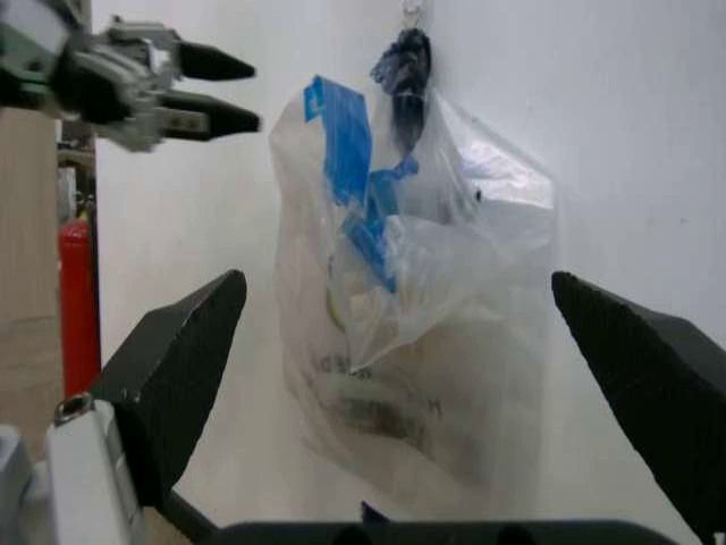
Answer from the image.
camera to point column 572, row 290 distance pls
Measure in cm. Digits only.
10.9

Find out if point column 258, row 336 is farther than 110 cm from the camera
nope

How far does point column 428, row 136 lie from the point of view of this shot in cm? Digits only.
38.4

